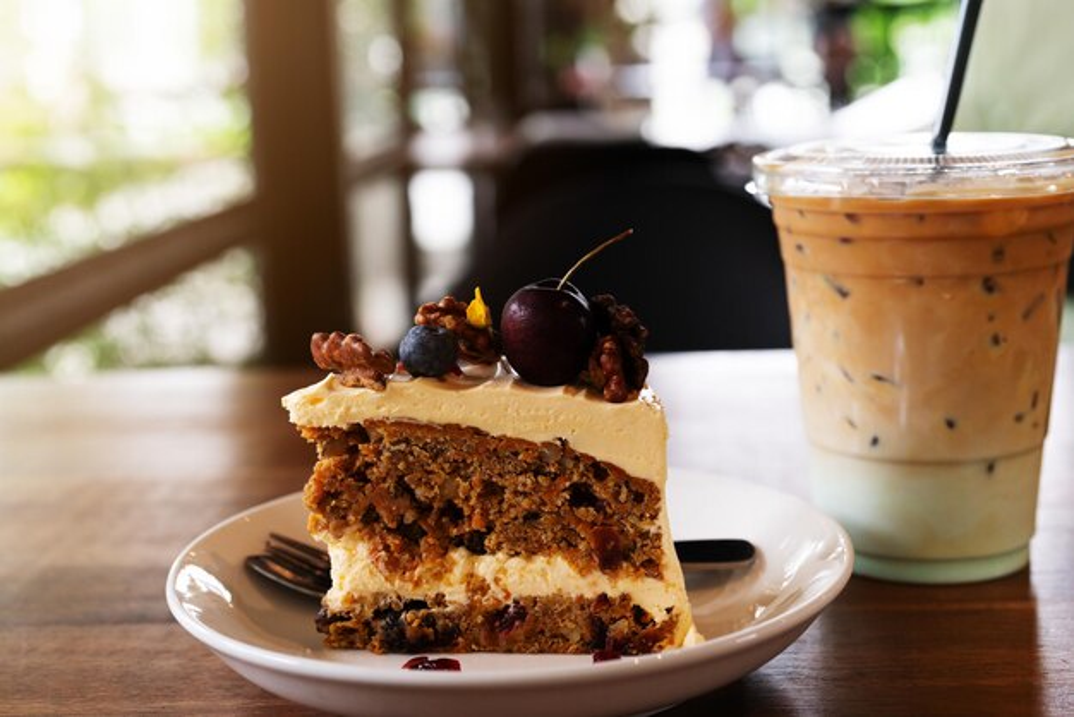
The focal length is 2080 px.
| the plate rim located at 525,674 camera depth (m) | 0.490 |
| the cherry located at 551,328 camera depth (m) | 0.571 |
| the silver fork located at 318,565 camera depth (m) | 0.625 |
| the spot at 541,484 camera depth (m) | 0.586 |
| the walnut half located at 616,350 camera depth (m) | 0.577 |
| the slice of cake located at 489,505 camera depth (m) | 0.590 |
